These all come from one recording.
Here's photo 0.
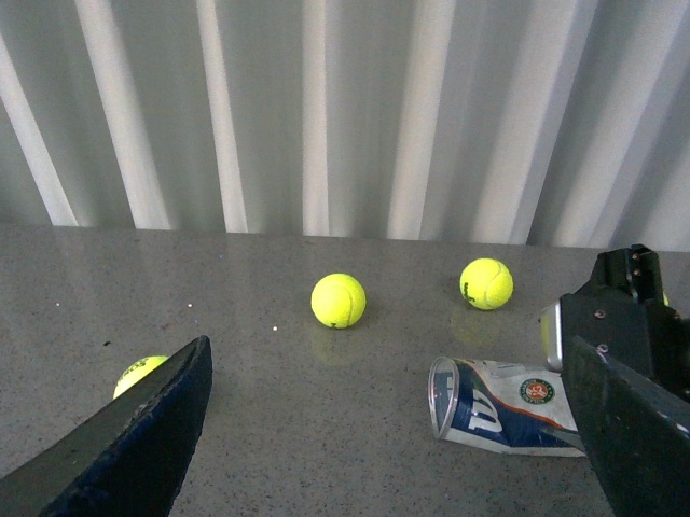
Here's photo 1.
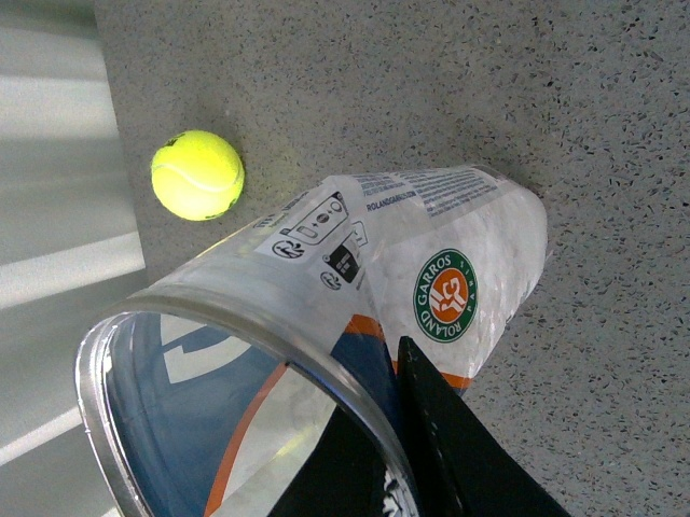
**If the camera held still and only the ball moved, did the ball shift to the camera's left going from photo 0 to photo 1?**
yes

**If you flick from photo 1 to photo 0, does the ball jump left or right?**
right

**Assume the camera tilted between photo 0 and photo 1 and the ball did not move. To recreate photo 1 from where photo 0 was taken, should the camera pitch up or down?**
down

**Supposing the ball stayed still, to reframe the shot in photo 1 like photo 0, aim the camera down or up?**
up

